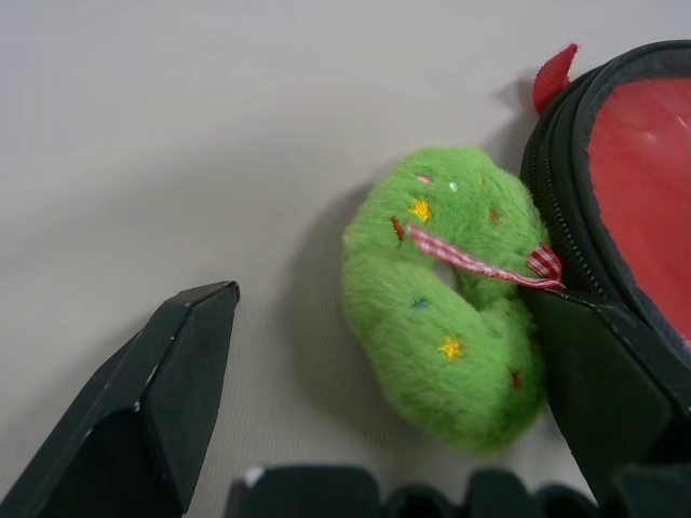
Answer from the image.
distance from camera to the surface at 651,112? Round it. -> 14 cm
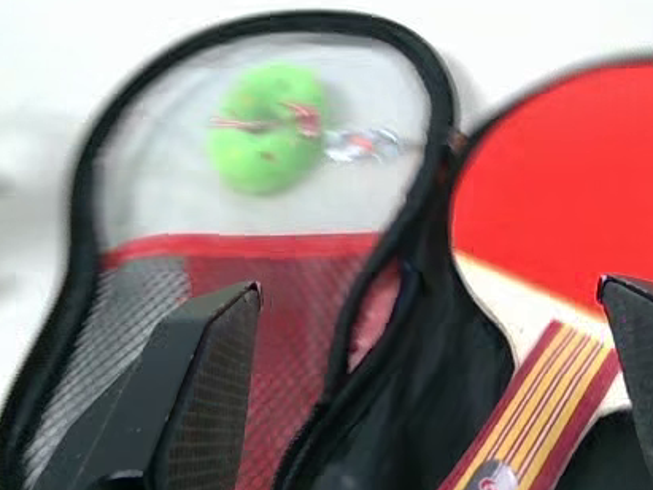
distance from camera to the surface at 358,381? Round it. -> 21 cm
